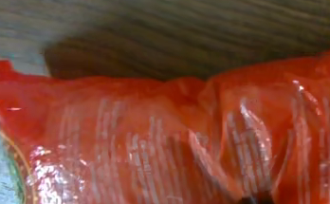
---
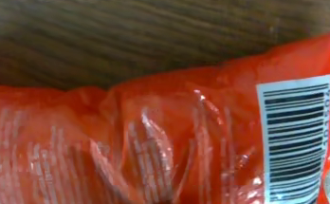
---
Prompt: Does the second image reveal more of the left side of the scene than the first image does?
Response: no

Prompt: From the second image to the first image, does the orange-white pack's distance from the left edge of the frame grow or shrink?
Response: grow

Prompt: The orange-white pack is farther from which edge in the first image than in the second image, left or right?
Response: left

